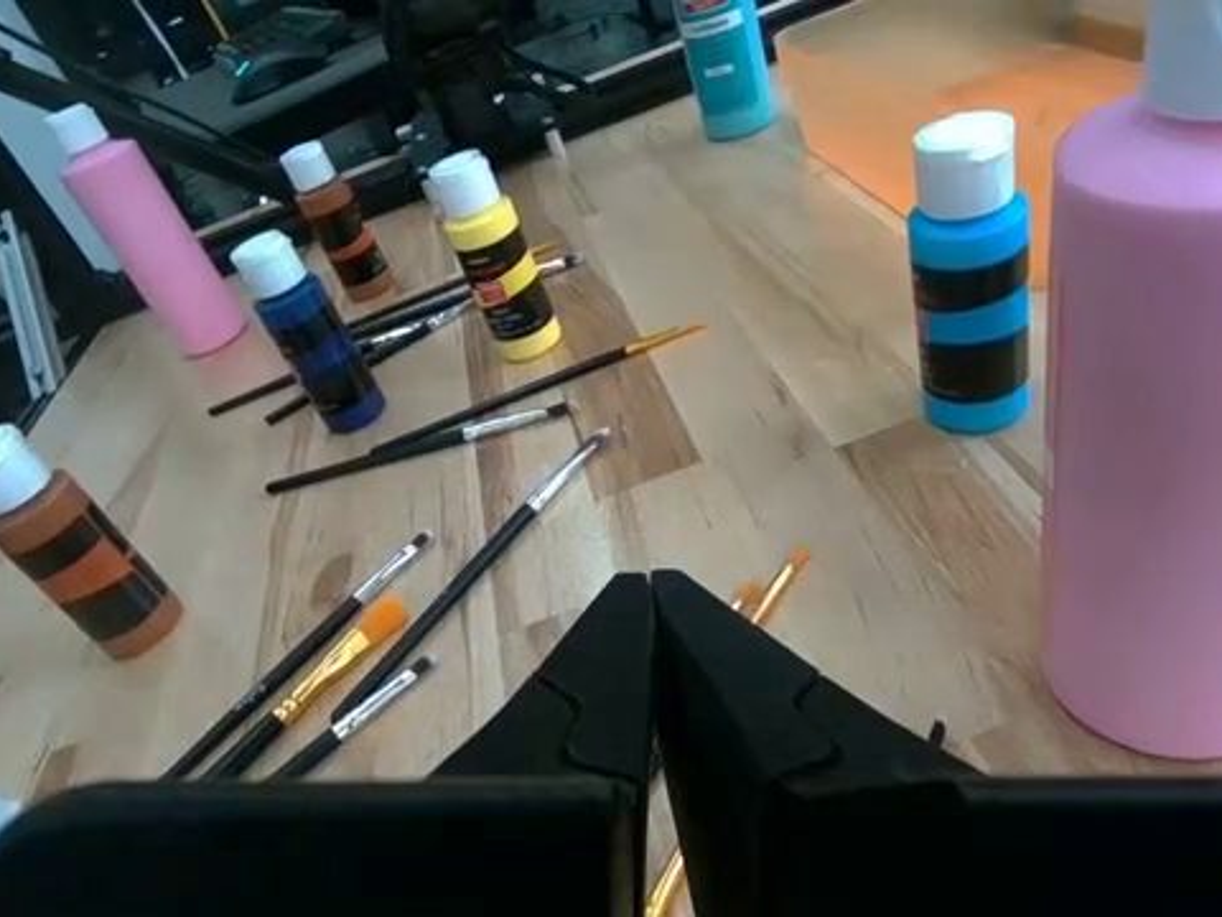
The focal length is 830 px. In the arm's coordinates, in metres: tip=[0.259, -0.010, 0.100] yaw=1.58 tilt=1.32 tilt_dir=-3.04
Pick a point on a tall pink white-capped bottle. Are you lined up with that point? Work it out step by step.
Tall pink white-capped bottle: pixel (1205, 383)
Going straight down, the gripper lands: below the image
Error right in the image ≈ 0.086 m
Error up in the image ≈ 0.034 m
Image right, in the arm's axes = (cos(yaw), sin(yaw)) = (cos(1.58), sin(1.58)) = (-0.009, 1.000)
Image up, in the arm's axes = (-sin(yaw), cos(yaw)) = (-1.000, -0.009)
Move = error right * image right + error up * image up = 0.086 * (-0.009, 1.000) + 0.034 * (-1.000, -0.009) = (-0.035, 0.086) m
New position = tip + move = (0.259, -0.010) + (-0.035, 0.086) = (0.224, 0.076) m
Distance to move = sqrt((-0.035)^2 + 0.086^2) = 0.093 m
Lined up (within 0.02 m)? 0.093 >= 0.02, so no
